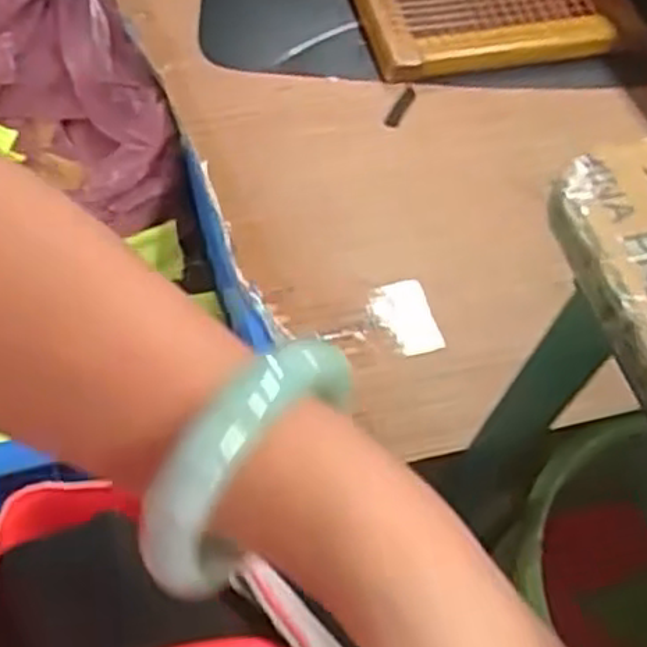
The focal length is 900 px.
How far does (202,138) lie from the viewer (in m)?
0.715

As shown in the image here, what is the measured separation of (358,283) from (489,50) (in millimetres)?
276

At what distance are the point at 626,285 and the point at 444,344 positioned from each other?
0.920ft

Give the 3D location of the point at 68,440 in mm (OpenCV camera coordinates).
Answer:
(-67, 31, 233)

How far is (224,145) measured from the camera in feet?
2.345

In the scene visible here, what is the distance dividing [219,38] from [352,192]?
20.2 centimetres

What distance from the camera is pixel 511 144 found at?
0.737m

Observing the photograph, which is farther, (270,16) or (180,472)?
(270,16)

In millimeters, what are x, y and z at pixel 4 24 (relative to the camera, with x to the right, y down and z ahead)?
(-308, -288, 864)

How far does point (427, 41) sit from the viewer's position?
2.582 ft

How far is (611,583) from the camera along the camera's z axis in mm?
920

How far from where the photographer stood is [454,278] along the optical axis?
65.7 centimetres

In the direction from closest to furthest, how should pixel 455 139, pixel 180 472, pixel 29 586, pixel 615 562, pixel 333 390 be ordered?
1. pixel 180 472
2. pixel 333 390
3. pixel 29 586
4. pixel 455 139
5. pixel 615 562

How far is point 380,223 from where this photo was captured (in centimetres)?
67.9

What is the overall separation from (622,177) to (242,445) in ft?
0.821

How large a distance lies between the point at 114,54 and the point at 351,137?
0.232 meters

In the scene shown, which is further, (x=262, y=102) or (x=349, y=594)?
(x=262, y=102)

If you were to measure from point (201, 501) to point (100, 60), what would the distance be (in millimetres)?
679

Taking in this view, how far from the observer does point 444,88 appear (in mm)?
775

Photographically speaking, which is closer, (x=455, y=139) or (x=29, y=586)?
(x=29, y=586)

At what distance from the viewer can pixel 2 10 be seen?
2.810ft

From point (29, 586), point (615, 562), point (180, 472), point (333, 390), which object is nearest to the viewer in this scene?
point (180, 472)

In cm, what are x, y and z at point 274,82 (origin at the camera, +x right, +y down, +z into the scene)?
(-4.1, -20.1, 75.5)
